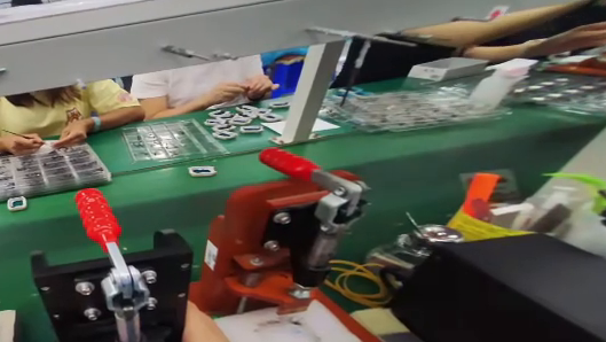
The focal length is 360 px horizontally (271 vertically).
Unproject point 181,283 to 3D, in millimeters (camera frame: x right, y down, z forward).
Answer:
(-69, 106, 264)

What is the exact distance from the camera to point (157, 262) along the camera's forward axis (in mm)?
236

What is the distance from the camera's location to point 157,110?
1260 mm

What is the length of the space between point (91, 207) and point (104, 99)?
0.911 m

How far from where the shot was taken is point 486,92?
124.4 cm

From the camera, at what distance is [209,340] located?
0.314m

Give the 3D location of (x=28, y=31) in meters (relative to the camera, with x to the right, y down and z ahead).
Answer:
(-0.146, -0.123, 0.193)

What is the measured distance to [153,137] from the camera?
94.0cm

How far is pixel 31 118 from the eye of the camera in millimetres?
854

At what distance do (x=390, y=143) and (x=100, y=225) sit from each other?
0.937m

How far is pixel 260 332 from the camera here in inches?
16.38

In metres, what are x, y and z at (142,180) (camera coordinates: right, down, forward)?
(-0.275, 0.013, 0.736)

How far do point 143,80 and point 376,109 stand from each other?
0.633 meters

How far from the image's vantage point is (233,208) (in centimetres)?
33.7

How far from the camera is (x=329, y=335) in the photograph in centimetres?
44.0
